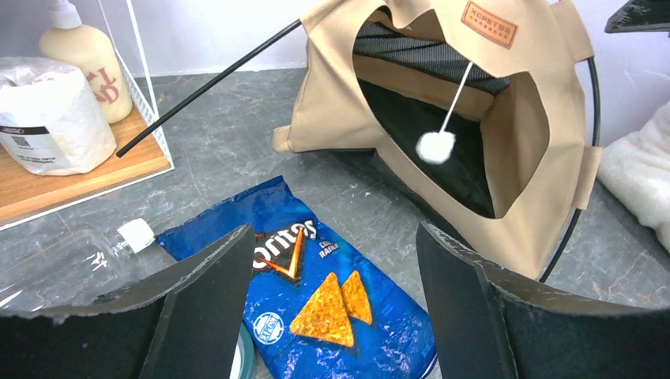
### Can you see whether point (314, 186) or point (590, 61) is farther from the camera?
Point (314, 186) lies farther out.

### Is point (235, 80) more remote from the camera than point (190, 336)? Answer yes or no.
Yes.

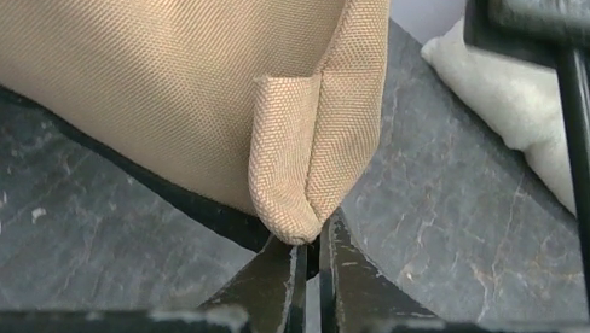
### Can you see whether point (194, 139) or point (416, 244) is farther from the camera?
Point (416, 244) lies farther out.

### Is point (29, 299) more remote from the camera than point (394, 21)? Answer yes or no.
No.

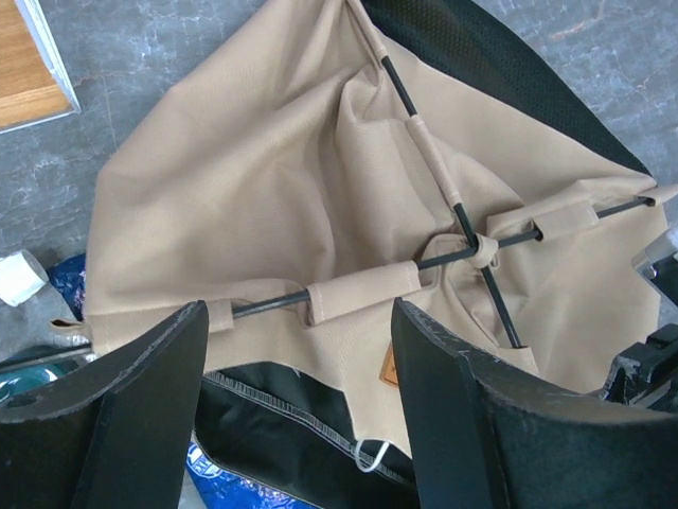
### Can you see whether point (229, 309) or point (189, 360) is farther from the camera?
Point (229, 309) lies farther out.

### Is point (183, 452) more remote from the camera than point (39, 372)? Answer yes or no.
No.

